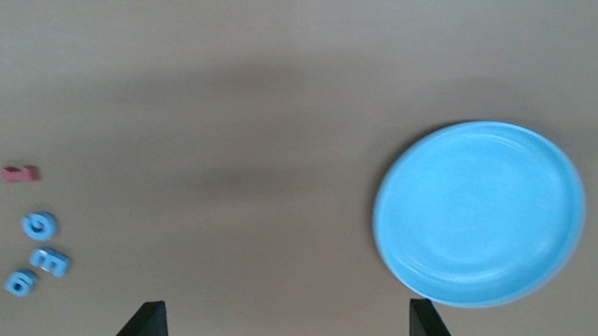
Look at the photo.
[request] How far forward of the tool tip is the blue plate at <481, 213>, along the tool axis, in meters? Roughly is fine.
[reply] 0.25 metres
[request] Relative to my fingertips, how far to the side is the blue plate at <481, 213>, in meters? Roughly is fine.
[reply] 0.18 metres to the right
